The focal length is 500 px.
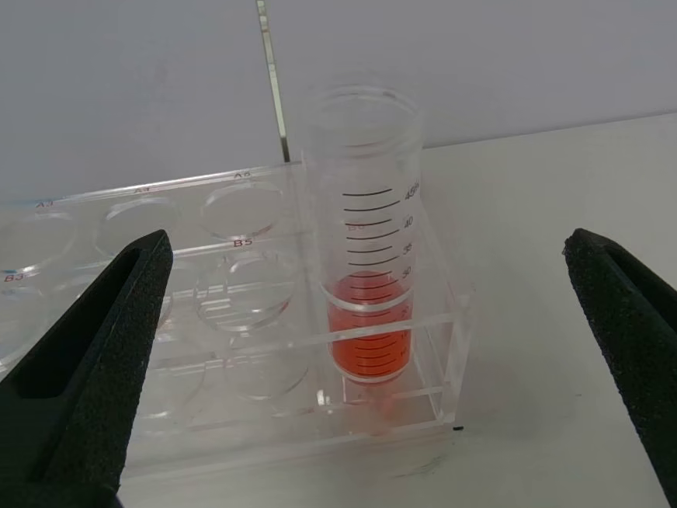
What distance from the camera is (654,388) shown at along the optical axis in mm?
83

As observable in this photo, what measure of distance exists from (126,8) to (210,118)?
0.07 meters

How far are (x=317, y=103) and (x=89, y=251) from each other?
14.5 centimetres

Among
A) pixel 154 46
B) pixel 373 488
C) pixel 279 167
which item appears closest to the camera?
pixel 373 488

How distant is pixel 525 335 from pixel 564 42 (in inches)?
6.66

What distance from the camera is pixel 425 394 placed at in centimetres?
20.2

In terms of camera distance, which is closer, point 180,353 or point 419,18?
point 180,353

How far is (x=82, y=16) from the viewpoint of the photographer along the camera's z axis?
0.23 m

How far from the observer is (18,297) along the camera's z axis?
20.6 centimetres

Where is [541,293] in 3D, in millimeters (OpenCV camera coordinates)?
(96, 19, 239)

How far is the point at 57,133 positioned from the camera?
0.27 meters

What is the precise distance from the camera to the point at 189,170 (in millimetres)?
300

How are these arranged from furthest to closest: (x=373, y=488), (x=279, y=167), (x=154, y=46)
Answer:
(x=279, y=167)
(x=154, y=46)
(x=373, y=488)

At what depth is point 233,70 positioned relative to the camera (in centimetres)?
26.2

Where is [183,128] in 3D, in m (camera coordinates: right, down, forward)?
(-0.087, -0.071, 0.281)

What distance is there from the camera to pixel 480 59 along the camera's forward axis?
280 mm

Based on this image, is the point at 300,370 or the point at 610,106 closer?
the point at 300,370

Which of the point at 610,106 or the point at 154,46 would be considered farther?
the point at 610,106

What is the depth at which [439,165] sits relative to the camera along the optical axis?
309 millimetres

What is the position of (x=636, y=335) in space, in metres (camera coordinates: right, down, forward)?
(0.052, 0.014, 0.087)

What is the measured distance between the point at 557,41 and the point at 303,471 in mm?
258

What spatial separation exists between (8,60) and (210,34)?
0.10 meters

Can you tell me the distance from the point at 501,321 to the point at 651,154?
166 millimetres
